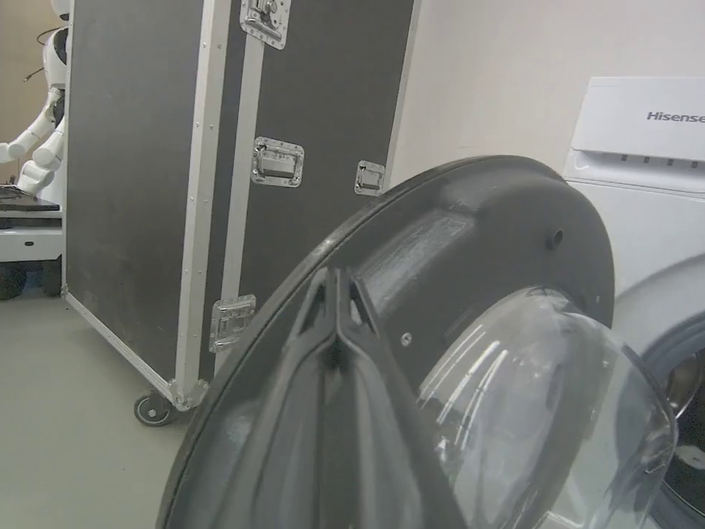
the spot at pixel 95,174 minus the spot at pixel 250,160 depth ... 8.8 in
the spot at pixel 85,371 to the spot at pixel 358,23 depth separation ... 9.8 in
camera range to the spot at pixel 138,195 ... 32.4 in
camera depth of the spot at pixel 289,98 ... 31.4 in
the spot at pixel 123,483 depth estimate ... 30.4 in
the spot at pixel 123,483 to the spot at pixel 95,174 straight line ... 31.6 in
